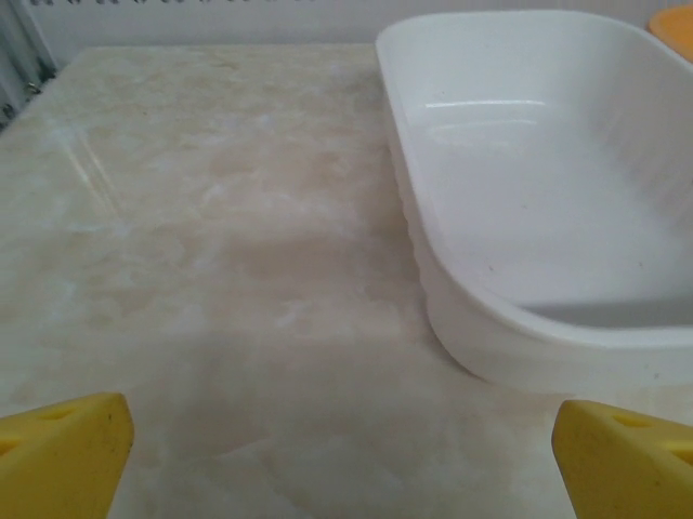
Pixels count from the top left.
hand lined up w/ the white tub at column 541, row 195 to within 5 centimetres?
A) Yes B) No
B

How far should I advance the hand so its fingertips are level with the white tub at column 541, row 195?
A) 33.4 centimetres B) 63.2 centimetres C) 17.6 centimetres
C

